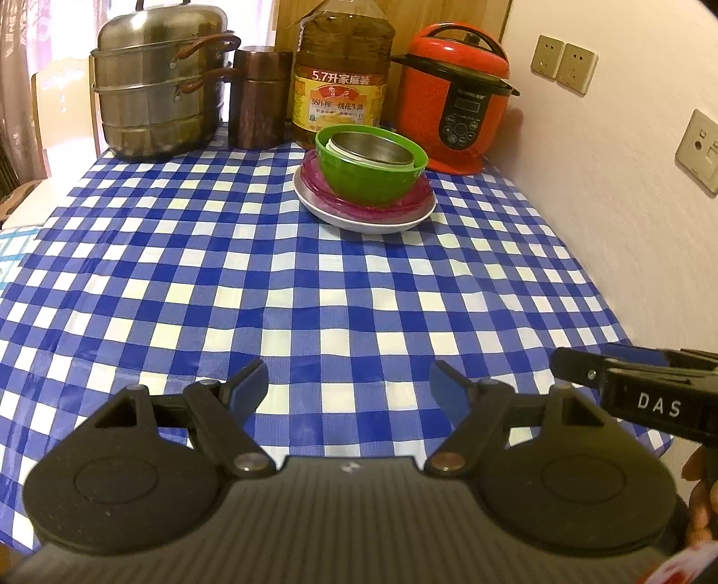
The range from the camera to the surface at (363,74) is 47.5 centimeters.
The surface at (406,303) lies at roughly 35.7 centimeters from the camera.
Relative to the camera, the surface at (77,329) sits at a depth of 25.9 centimeters.
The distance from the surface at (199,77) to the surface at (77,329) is 43.3 centimeters.
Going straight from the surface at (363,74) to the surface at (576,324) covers 49.8 centimeters.
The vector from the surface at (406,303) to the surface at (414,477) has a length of 30.6 centimeters.
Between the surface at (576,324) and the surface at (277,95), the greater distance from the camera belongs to the surface at (277,95).
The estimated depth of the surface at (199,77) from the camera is 44.0 centimeters.
